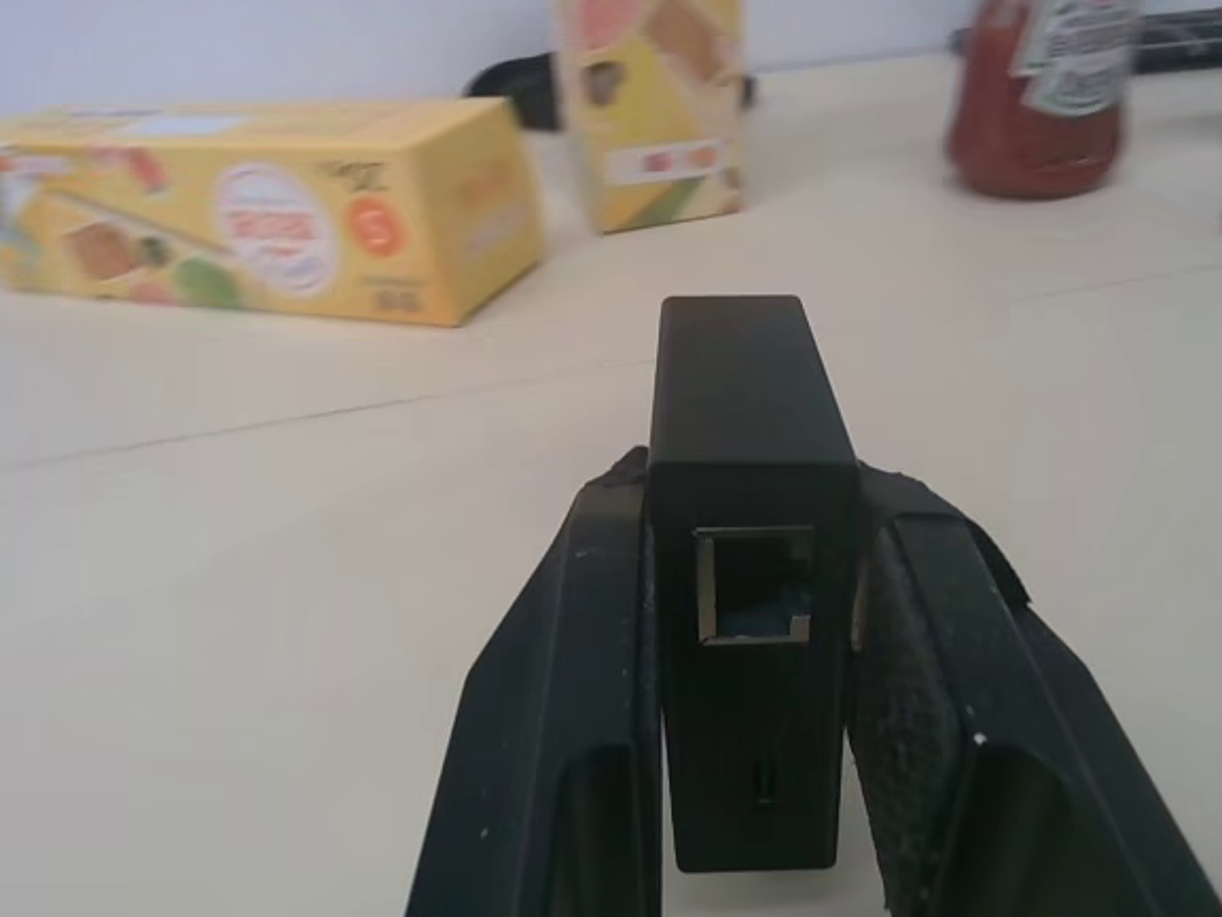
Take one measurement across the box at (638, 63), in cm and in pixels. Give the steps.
Physical span ≈ 6.5 cm
Endpoints: (561, 66), (743, 59)
Span in pixels = √((743 - 561)² + (66 - 59)²) = 182 px
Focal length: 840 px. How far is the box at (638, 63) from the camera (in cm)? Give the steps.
Depth = focal length · physical span / span in pixels = 840 · 6.5 / 182 = 30.0 cm
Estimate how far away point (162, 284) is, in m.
0.29
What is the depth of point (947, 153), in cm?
33.6
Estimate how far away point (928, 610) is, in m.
0.07
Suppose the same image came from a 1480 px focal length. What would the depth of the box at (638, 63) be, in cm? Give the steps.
Depth = focal length · physical span / span in pixels = 1480 · 6.5 / 182 = 52.9 cm
